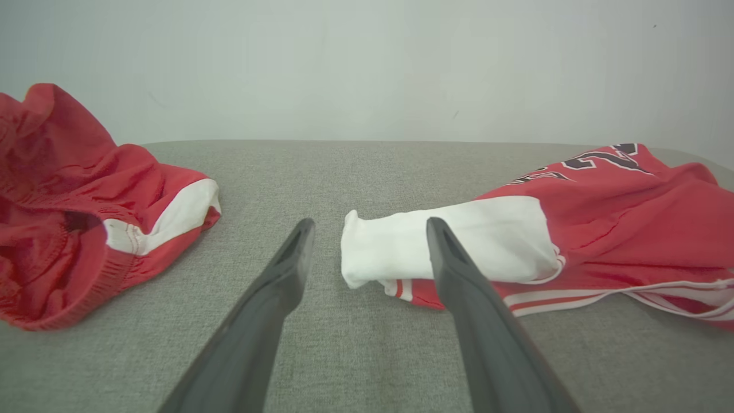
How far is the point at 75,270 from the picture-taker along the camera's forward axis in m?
0.190

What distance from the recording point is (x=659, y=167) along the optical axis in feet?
0.827

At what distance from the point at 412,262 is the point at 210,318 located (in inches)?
5.27

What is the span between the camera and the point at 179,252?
204 millimetres

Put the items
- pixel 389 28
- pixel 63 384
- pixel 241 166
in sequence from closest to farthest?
pixel 63 384 → pixel 241 166 → pixel 389 28

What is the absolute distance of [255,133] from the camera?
582 mm

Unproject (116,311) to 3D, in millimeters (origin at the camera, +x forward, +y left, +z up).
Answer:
(178, 166, -61)

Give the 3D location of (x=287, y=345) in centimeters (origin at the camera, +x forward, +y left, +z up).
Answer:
(16.6, 4.8, -7.6)

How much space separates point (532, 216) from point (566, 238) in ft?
0.205

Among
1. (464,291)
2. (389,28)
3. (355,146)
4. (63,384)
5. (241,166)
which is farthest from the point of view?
(389,28)

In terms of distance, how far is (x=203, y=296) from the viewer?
188 mm

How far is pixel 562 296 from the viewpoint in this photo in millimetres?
193

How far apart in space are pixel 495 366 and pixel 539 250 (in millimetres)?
129

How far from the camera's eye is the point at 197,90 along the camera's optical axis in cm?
52.5

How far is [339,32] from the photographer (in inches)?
19.38

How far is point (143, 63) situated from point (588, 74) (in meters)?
0.882

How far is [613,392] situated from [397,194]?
21.6 cm

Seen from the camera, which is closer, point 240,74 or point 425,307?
point 425,307

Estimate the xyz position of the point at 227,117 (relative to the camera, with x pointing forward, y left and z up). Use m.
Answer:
(0.559, 0.283, 0.208)

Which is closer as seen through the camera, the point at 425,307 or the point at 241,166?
the point at 425,307

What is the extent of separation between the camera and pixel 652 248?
19.8cm

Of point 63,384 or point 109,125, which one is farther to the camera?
point 109,125

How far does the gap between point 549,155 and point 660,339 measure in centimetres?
29.7
